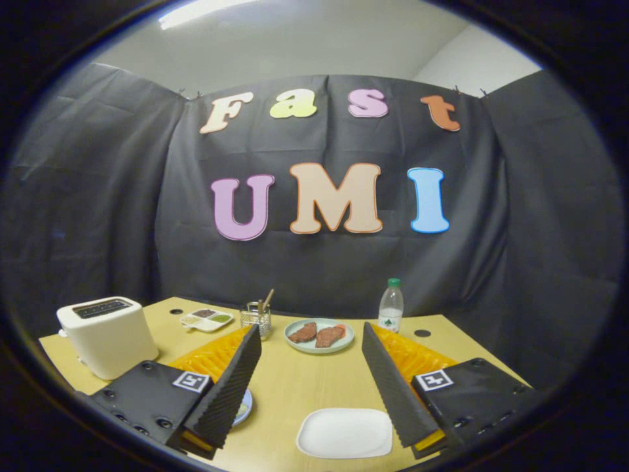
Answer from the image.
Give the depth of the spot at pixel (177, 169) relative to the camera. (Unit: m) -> 0.970
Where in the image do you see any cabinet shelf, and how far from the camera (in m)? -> no cabinet shelf in view
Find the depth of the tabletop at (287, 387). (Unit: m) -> 0.356
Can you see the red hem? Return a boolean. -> false
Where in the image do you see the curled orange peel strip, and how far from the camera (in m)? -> no curled orange peel strip in view
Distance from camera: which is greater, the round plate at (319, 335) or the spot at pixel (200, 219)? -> spot at pixel (200, 219)
